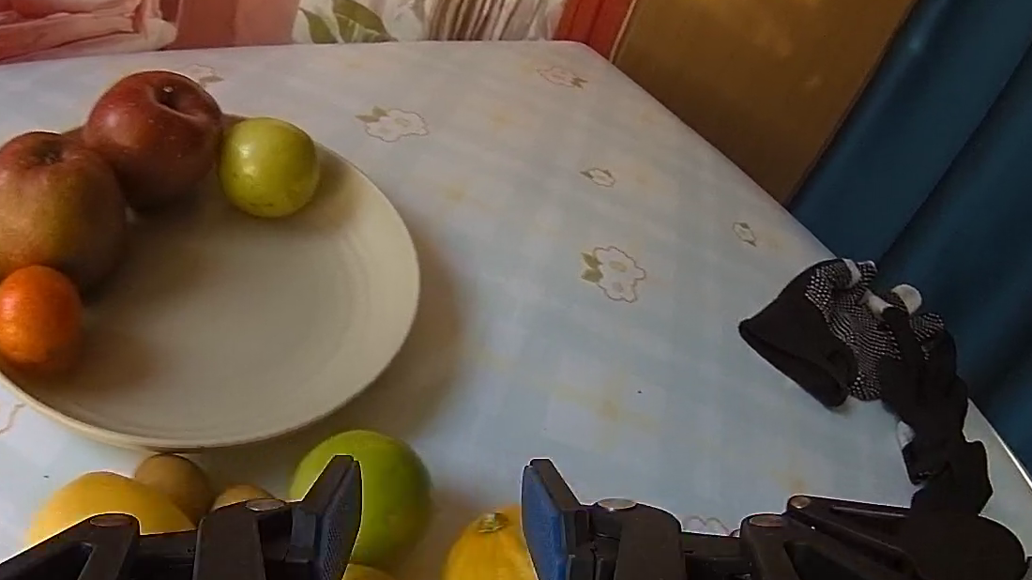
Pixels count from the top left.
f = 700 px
From the viewpoint of someone facing the lens, which side is the small orange mandarin at pixel (35,321) on when compared to the small yellow-green fruit at pixel (269,166), left or right? right
A curtain is lowered over the photo from its top edge. Which of the black glove or the small yellow-green fruit at pixel (269,166) gets covered first? the small yellow-green fruit
Compared with the black glove, does the small yellow-green fruit at pixel (269,166) have more room between it and the photo's top edge? no
Which should a helper touch first if told to work through the objects from right to left in this photo, the small orange mandarin at pixel (35,321) or the black glove? the black glove
To bring the camera into contact with one of the small orange mandarin at pixel (35,321) or the black glove, which needs more travel? the black glove
If someone pokes the right side of the black glove from the camera's perspective, does it slide farther or closer with respect to the small yellow-green fruit at pixel (269,166)? closer
